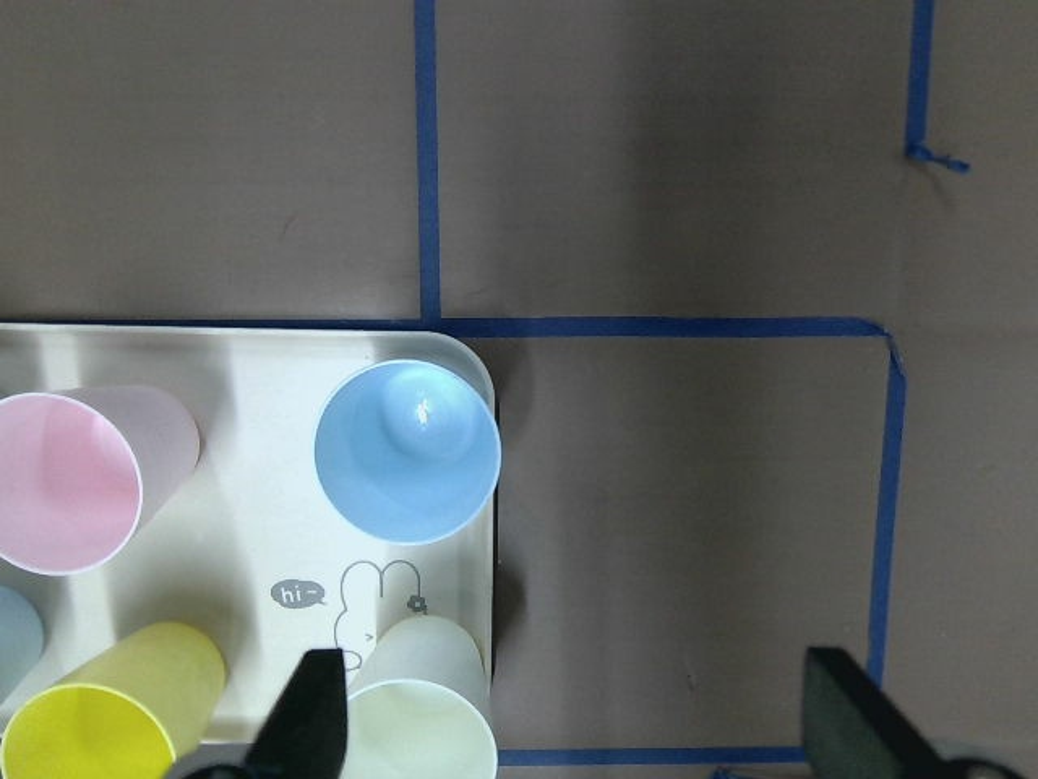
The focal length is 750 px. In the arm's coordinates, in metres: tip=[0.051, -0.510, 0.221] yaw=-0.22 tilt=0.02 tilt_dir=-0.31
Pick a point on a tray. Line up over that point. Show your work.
Tray: pixel (250, 559)
Where the gripper would land: (541, 451)
Offset right in the image ≈ -0.155 m
Offset up in the image ≈ -0.054 m
Image right, in the arm's axes = (cos(yaw), sin(yaw)) = (cos(-0.22), sin(-0.22)) = (0.976, -0.218)
Image up, in the arm's axes = (-sin(yaw), cos(yaw)) = (0.218, 0.976)
Move = offset right × image right + offset up × image up = -0.155 × (0.976, -0.218) + (-0.054) × (0.218, 0.976) = (-0.163, -0.019) m
Goal = tip + move = (0.051, -0.510) + (-0.163, -0.019) = (-0.112, -0.529) m
Distance to move = √((-0.163)² + (-0.019)²) = 0.164 m
Lined up to begin with (within 0.02 m)? 0.164 ≥ 0.02, so no
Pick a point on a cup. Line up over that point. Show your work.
Cup: pixel (94, 458)
Where the gripper would land: (541, 451)
Offset right in the image ≈ -0.219 m
Offset up in the image ≈ 0.006 m
Image right, in the arm's axes = (cos(yaw), sin(yaw)) = (cos(-0.22), sin(-0.22)) = (0.976, -0.218)
Image up, in the arm's axes = (-sin(yaw), cos(yaw)) = (0.218, 0.976)
Move = offset right × image right + offset up × image up = -0.219 × (0.976, -0.218) + 0.006 × (0.218, 0.976) = (-0.212, 0.054) m
Goal = tip + move = (0.051, -0.510) + (-0.212, 0.054) = (-0.161, -0.456) m
Distance to move = √((-0.212)² + 0.054²) = 0.219 m
Lined up to begin with (within 0.02 m)? 0.219 ≥ 0.02, so no
